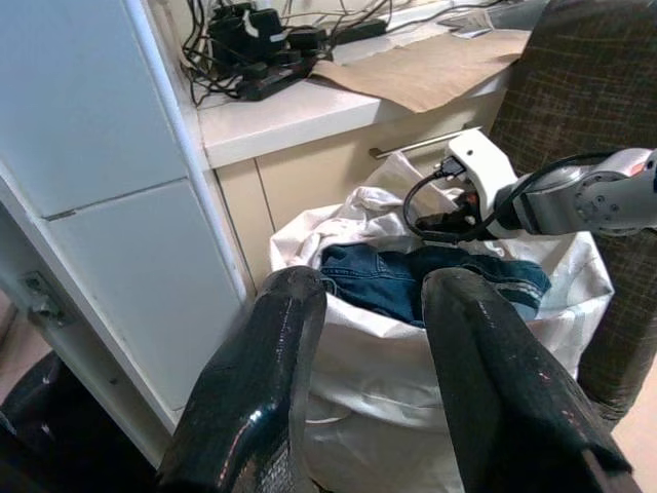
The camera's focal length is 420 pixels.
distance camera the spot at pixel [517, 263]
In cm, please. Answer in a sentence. In this image, the depth of the spot at pixel [517, 263] is roughly 42.6 cm.
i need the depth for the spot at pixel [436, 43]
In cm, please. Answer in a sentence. The distance between the lens and the spot at pixel [436, 43] is 88.2 cm.
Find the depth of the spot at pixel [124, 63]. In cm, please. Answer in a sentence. The distance from the camera to the spot at pixel [124, 63] is 30.0 cm.
